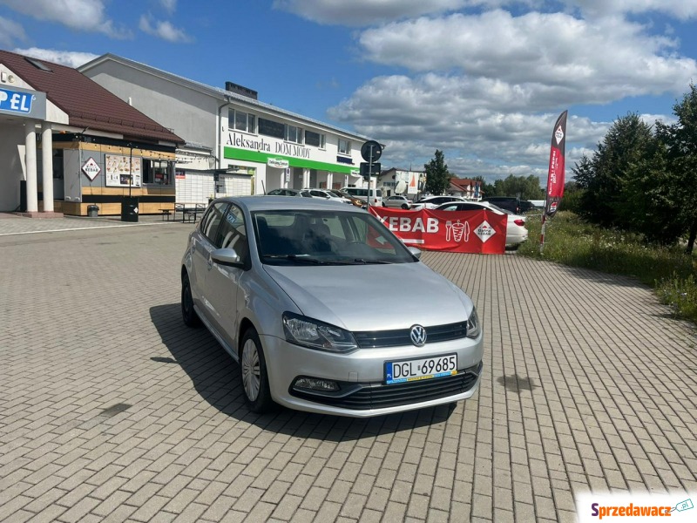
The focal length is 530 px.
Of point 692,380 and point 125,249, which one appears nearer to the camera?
point 692,380

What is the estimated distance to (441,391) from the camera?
3783mm

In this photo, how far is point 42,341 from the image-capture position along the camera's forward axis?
19.0 feet

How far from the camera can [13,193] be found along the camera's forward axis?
2195 centimetres

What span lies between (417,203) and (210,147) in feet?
44.4

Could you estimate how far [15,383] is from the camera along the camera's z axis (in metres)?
4.58

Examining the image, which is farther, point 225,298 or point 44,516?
point 225,298

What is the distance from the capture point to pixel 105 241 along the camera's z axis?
15148 millimetres

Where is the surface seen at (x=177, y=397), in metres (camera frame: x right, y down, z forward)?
(-1.42, 1.12, 4.43)

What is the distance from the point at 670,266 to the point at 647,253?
208cm

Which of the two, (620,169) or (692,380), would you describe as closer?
(692,380)

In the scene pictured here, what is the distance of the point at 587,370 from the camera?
5.54 m

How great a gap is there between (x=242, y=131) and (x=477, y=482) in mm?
35293

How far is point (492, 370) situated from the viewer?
538 cm

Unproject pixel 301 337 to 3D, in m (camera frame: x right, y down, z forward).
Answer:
(-0.32, 0.51, 3.59)

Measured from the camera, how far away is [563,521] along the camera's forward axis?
2.96 metres

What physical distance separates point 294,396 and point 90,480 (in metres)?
1.31

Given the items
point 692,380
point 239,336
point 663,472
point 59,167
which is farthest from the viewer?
point 59,167

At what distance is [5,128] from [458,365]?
77.9 feet

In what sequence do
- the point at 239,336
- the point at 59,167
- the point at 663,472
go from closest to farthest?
1. the point at 663,472
2. the point at 239,336
3. the point at 59,167

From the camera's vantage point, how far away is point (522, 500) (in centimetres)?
314

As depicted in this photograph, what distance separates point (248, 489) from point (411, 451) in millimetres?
1152

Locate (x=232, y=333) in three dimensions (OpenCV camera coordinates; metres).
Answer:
(-0.98, 0.61, 4.52)
